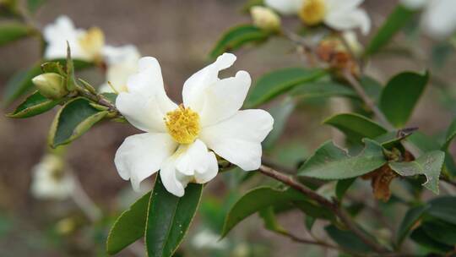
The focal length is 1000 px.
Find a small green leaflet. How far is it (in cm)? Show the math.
Location: (343, 161)
Edge pixels: (299, 168), (383, 156)
Size in the image = sqrt((383 - 299)^2 + (168 - 156)^2) = 85 px
Physical size ≈ 3.6 cm
Distance from the camera = focal length * physical size / size in the image = 1000 * 3.6 / 85 = 42.4 cm
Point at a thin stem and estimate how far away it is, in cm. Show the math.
Location: (325, 204)
Edge pixels: (263, 165), (386, 249)
Size in the image = sqrt((386 - 263)^2 + (249 - 165)^2) = 149 px
Physical size ≈ 6.7 cm
Distance from the camera = focal length * physical size / size in the image = 1000 * 6.7 / 149 = 45.0 cm
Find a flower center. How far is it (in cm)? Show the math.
Location: (182, 124)
Edge pixels: (176, 109), (191, 142)
Size in the image = sqrt((191 - 176)^2 + (142 - 109)^2) = 36 px
Physical size ≈ 1.5 cm
Distance from the camera = focal length * physical size / size in the image = 1000 * 1.5 / 36 = 41.7 cm
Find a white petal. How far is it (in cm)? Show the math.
Location: (145, 98)
Edge pixels: (145, 57), (146, 130)
Size in the image = sqrt((146 - 145)^2 + (130 - 57)^2) = 73 px
Physical size ≈ 3.0 cm
Distance from the camera = focal length * physical size / size in the image = 1000 * 3.0 / 73 = 41.1 cm
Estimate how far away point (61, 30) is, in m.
0.583
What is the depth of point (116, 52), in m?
0.571
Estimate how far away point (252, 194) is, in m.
0.441
